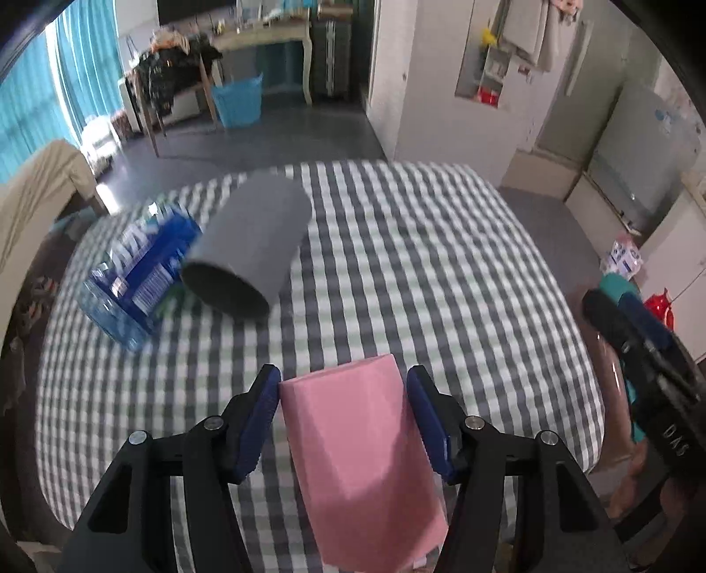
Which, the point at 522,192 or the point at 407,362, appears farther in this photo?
the point at 522,192

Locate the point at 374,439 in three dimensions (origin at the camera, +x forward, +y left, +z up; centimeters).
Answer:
(9.1, -1.2, -5.1)

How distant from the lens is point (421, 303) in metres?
0.210

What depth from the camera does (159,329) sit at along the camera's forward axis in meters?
0.188

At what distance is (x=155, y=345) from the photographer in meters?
0.181

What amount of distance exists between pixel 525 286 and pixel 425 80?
95.6 centimetres

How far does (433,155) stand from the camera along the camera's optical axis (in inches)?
40.89

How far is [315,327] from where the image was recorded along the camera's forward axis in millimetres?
196

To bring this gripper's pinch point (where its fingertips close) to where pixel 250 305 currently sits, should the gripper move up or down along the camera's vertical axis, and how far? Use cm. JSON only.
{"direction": "up", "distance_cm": 3.2}

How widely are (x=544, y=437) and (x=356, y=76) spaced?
7.642 feet

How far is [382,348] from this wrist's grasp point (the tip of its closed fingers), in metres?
0.066

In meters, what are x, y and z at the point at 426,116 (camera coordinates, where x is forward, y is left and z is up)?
(0.862, -0.333, 0.743)

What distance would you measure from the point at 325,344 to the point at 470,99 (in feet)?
3.768

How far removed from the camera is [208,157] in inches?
50.02

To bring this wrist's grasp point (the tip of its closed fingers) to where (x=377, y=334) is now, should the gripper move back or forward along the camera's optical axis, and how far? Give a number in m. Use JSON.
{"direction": "forward", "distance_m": 0.065}

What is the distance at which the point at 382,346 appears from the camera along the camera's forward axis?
19.1 cm

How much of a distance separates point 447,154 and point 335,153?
58.4 cm

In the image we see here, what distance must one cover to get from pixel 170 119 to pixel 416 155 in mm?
2090

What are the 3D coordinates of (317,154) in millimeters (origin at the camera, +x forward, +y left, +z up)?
(1272, 130, 780)

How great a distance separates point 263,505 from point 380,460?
0.103 metres

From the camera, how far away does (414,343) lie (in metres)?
0.193

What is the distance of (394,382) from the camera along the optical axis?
4.13 inches

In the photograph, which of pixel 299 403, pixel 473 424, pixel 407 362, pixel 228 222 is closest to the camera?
pixel 473 424

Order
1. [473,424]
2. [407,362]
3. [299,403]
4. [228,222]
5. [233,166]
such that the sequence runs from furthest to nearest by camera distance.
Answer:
[233,166] → [407,362] → [228,222] → [299,403] → [473,424]

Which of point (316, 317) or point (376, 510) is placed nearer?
point (376, 510)

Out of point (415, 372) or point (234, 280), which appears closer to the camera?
point (415, 372)

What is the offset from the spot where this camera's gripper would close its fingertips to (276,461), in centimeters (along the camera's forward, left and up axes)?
(1.6, 4.2, -6.6)
